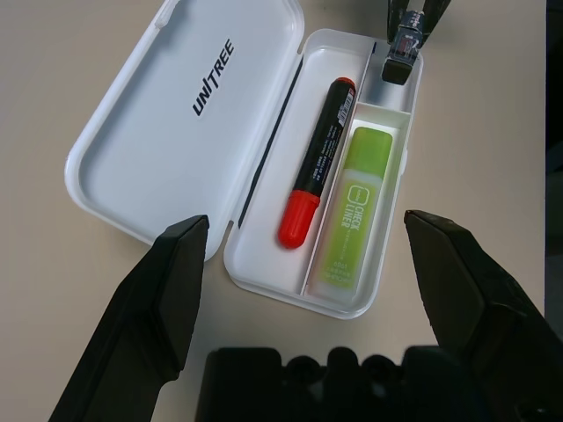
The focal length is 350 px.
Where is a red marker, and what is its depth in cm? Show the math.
Pixel: (303, 201)
Endpoints: (304, 158), (329, 167)
Apparent size = √((329 − 304)² + (167 − 158)²) = 27 px
Real size ≈ 1.6 cm
Depth = focal length × real size / apparent size = 350 × 1.6 / 27 = 20.7 cm
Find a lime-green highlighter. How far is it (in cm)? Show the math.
Pixel: (348, 220)
Endpoints: (329, 209), (373, 220)
Apparent size = √((373 − 329)² + (220 − 209)²) = 45 px
Real size ≈ 2.6 cm
Depth = focal length × real size / apparent size = 350 × 2.6 / 45 = 20.2 cm
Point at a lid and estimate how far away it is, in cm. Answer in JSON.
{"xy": [169, 149], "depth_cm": 16.8}
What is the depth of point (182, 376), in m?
0.175
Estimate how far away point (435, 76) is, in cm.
25.7
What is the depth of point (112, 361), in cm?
6.7
